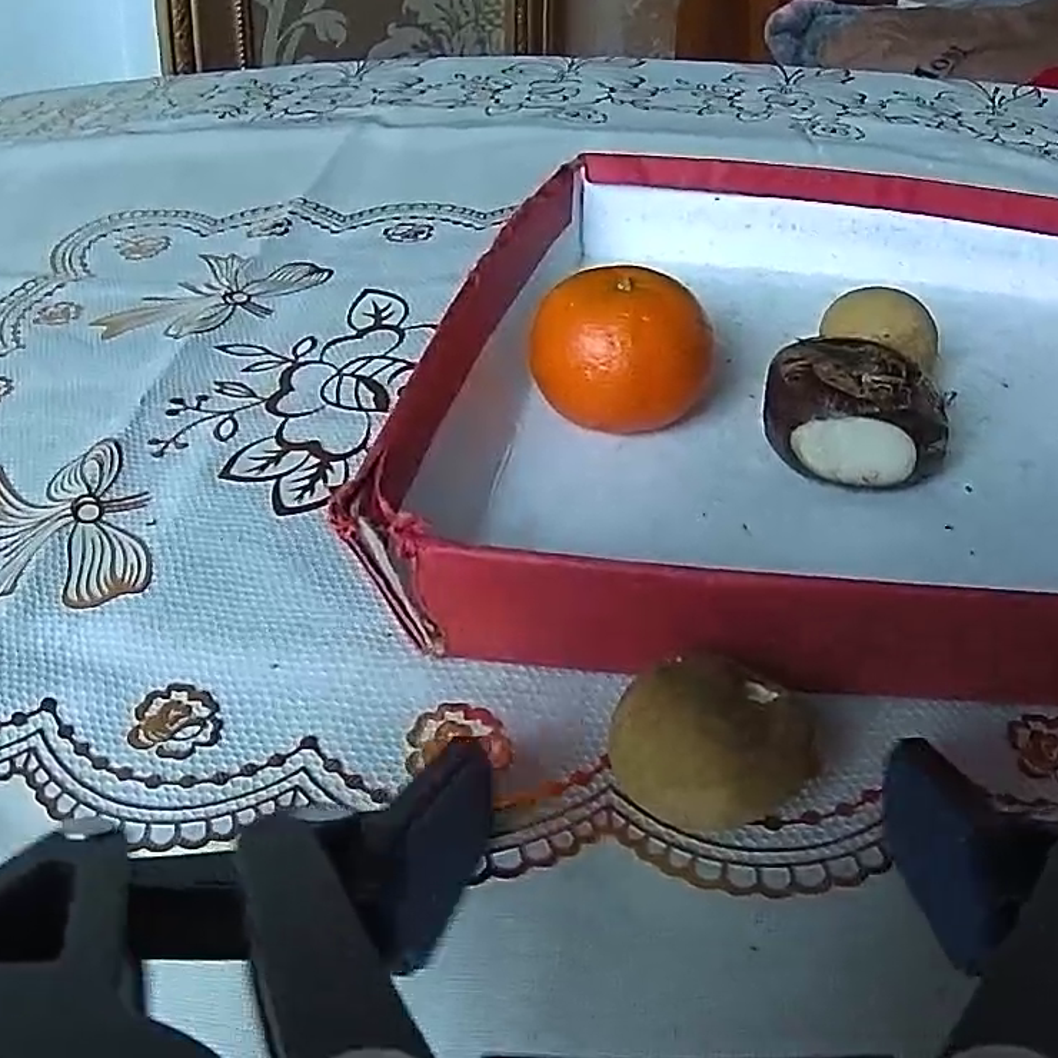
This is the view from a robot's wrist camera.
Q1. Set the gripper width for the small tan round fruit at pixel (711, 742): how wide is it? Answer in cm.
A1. 3.0

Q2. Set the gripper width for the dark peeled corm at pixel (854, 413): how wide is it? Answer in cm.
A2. 4.1

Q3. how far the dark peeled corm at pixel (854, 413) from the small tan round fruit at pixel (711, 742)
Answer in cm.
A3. 9.6

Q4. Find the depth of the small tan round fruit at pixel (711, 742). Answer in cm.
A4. 15.6

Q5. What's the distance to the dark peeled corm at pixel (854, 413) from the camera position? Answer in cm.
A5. 22.8

